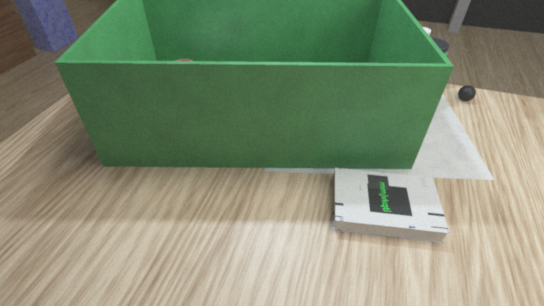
Range to the book seen at (387, 205)? Tell me briefly.
=> Estimated at 554 millimetres.
What distance is the ball seen at (466, 93) from the camera at? Tell me briefly.
=> Approximately 805 millimetres.
The surface at (129, 45) and the surface at (169, 116): which of them is farther from the lens? Tell me briefly.
=> Farther: the surface at (129, 45)
I'm checking: the surface at (127, 107) further than 300 millimetres from the camera? Reply YES or NO.
=> YES
How far does the surface at (511, 244) lie from the point of view of this shot? Tell me briefly.
=> About 532 millimetres from the camera.
Verify: the surface at (152, 241) has smaller depth from the camera than the surface at (255, 56). Reply YES or NO.
=> YES
How far from the camera would you say the surface at (125, 227) is? Tell me briefly.
=> About 551 millimetres.
Let me check the distance from the ball seen at (466, 93) to the book seen at (387, 205). Tell me briefly.
=> Roughly 437 millimetres.
